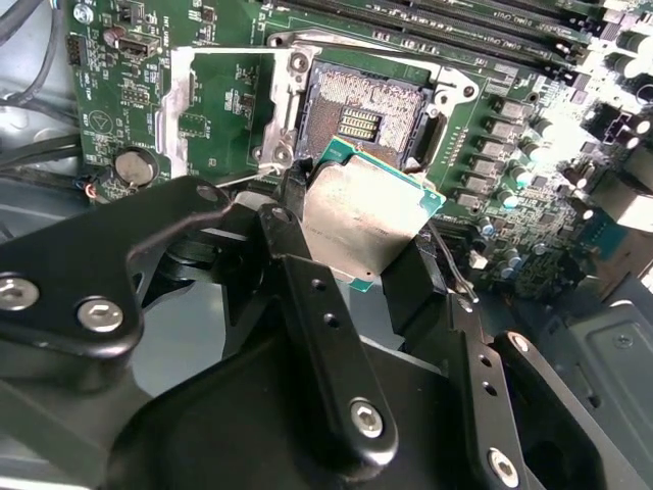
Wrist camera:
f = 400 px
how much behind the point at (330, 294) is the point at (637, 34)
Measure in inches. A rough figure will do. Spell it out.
Three inches.
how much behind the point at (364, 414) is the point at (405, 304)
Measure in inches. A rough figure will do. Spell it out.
Three inches.
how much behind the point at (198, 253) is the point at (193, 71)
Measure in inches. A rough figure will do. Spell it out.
Three inches.
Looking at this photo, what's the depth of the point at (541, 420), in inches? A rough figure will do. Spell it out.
Four inches.
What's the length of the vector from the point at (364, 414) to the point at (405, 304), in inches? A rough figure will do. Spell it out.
Three inches.
